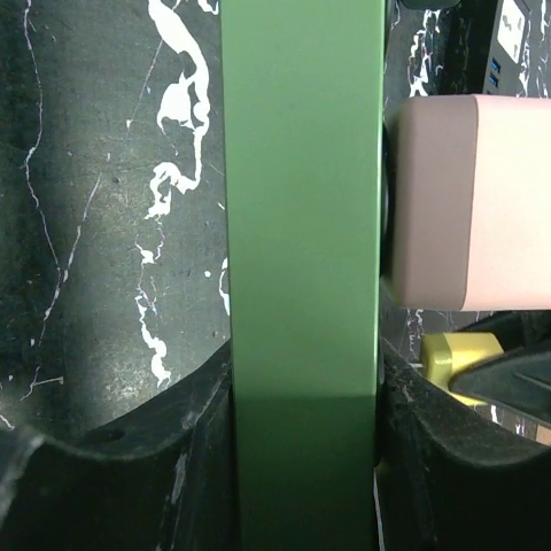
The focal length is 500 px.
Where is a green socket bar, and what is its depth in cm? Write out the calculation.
Position in the image: (302, 46)
Edges: (230, 275), (377, 275)
Size in the image = 377 − 230 = 147 px
Physical size ≈ 2.7 cm
Distance = focal length × physical size ÷ size in the image = 500 × 2.7 ÷ 147 = 9.2 cm
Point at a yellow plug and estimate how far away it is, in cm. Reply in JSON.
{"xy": [451, 350], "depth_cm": 29.6}
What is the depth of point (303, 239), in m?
0.090
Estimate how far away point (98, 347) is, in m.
0.180
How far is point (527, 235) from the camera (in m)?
0.099
